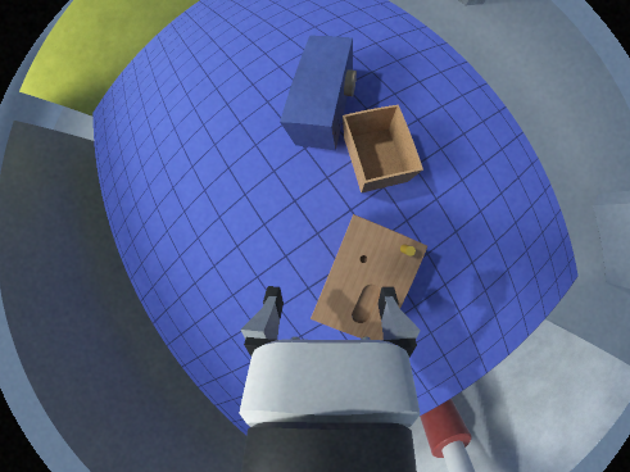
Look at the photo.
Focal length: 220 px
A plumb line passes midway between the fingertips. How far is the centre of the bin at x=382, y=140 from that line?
0.146 metres

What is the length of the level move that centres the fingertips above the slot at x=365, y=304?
0.039 metres

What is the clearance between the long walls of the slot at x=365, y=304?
0.018 metres

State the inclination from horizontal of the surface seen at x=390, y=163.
0°

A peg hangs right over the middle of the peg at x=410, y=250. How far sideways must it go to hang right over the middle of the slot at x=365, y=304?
0.065 metres

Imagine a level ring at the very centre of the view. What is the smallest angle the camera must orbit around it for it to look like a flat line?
81°

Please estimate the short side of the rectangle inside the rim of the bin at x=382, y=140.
0.059 metres

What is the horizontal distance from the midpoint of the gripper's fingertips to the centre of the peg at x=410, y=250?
0.071 metres

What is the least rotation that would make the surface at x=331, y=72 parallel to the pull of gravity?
90°

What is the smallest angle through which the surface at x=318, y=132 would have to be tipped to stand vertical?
0°

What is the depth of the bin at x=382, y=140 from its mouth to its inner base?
0.060 metres

